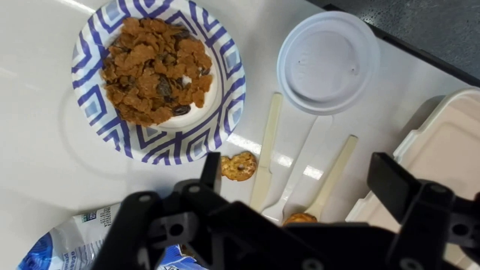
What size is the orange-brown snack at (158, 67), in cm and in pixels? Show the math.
Physical size ≈ 9.9 cm
Opposite edges: (142, 125), (171, 25)
Apparent size = √((171 − 142)² + (125 − 25)²) = 104 px
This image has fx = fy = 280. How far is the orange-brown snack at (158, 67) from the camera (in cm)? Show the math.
Depth = focal length × physical size / apparent size = 280 × 9.9 / 104 = 26.7 cm
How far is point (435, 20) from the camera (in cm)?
87.3
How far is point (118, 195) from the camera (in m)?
0.314
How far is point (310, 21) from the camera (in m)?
0.245
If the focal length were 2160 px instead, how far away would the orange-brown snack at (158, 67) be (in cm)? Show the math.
Depth = focal length × physical size / apparent size = 2160 × 9.9 / 104 = 205.6 cm
